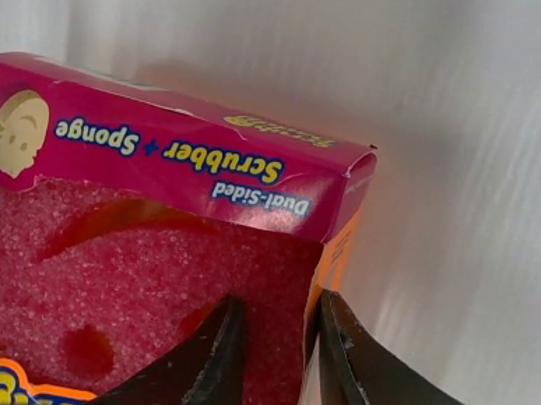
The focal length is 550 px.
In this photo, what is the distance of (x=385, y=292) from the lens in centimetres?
17.3

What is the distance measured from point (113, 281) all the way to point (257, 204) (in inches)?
1.84

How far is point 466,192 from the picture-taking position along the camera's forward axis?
0.516ft

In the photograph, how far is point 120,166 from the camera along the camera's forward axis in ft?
0.442

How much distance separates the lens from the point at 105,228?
0.464 ft

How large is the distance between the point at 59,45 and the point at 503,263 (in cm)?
17.0

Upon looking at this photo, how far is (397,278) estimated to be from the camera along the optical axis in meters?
0.171

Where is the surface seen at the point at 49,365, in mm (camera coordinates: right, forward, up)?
(-61, 153, -45)

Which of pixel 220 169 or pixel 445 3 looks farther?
pixel 445 3

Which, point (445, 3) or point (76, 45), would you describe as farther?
point (76, 45)

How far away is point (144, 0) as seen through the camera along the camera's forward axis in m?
0.187

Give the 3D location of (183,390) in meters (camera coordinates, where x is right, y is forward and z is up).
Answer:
(-0.013, 0.082, -0.029)

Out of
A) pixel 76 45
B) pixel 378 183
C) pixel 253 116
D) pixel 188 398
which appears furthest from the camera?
pixel 76 45

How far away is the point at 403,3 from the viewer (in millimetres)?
155

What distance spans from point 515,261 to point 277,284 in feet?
0.243

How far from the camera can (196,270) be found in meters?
0.136

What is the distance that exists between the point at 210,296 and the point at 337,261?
0.120 ft

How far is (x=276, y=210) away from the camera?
12.5 cm

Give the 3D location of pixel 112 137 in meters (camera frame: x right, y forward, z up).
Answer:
(-0.038, 0.134, 0.015)

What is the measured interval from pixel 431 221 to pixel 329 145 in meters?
0.049

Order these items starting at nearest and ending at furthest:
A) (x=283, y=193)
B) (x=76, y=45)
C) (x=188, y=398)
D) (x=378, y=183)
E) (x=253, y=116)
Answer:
(x=188, y=398)
(x=283, y=193)
(x=253, y=116)
(x=378, y=183)
(x=76, y=45)

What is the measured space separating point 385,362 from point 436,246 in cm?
7.9
